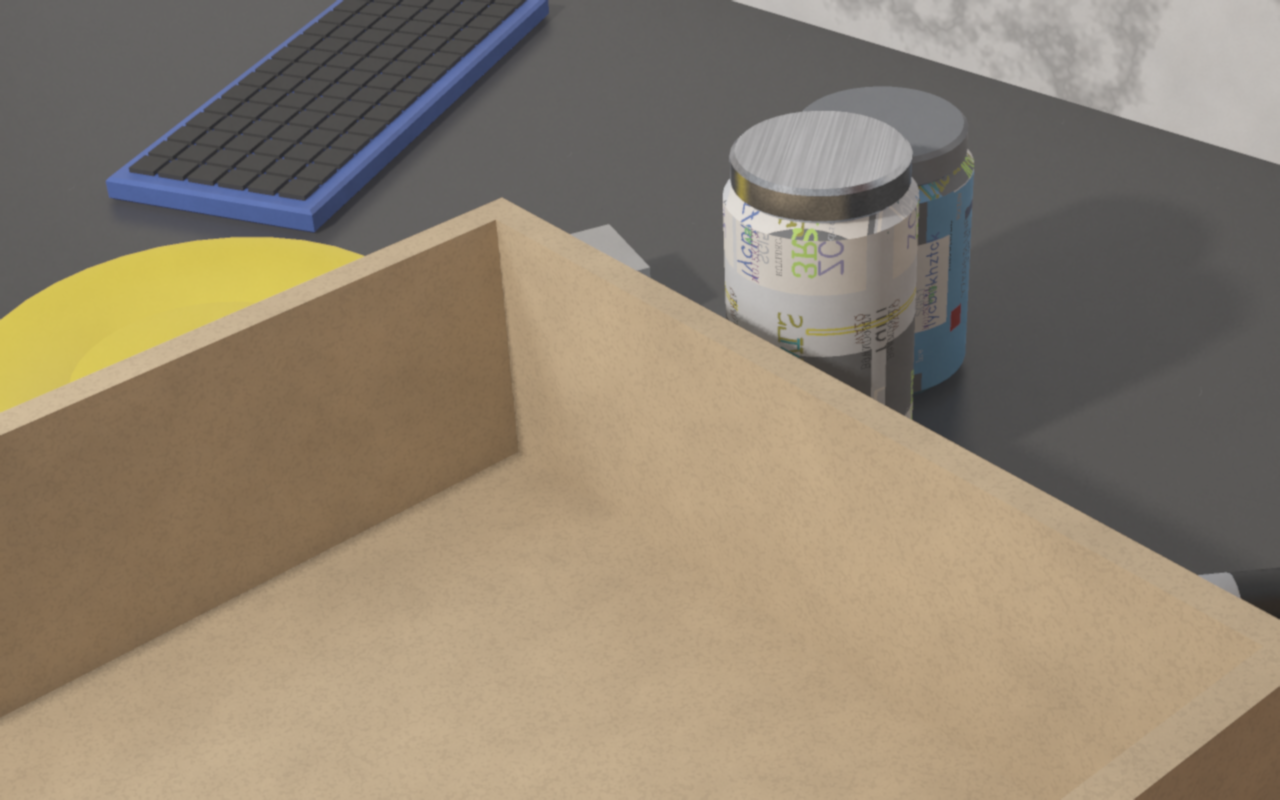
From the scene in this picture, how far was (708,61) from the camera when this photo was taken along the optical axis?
1.261 metres

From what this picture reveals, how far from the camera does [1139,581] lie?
64.3 cm

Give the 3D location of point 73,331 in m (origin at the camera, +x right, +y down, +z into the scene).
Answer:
(-0.276, -0.033, 1.012)

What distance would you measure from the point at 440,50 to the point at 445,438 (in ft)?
1.418

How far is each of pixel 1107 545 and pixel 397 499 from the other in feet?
1.106

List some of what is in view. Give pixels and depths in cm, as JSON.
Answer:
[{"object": "keyboard", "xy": [325, 110], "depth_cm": 118.9}]

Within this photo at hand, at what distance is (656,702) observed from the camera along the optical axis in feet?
2.553

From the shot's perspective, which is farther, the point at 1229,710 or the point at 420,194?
the point at 420,194

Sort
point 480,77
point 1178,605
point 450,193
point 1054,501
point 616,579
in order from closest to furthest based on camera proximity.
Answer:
point 1178,605 → point 1054,501 → point 616,579 → point 450,193 → point 480,77

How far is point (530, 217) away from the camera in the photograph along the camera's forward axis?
2.804 feet

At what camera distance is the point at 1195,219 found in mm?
1071

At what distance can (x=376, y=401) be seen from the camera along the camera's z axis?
0.851 m

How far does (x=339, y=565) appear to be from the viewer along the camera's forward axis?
85.7cm

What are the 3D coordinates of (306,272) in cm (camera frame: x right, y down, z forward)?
(-16.8, -6.4, 104.4)

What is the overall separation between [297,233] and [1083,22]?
451 mm

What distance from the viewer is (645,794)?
73.8cm

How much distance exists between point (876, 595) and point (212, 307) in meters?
0.426

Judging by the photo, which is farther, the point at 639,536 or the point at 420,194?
the point at 420,194
